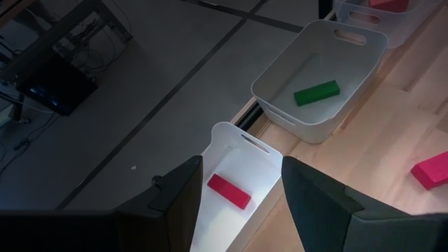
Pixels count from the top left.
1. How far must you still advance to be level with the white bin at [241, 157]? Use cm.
27.2
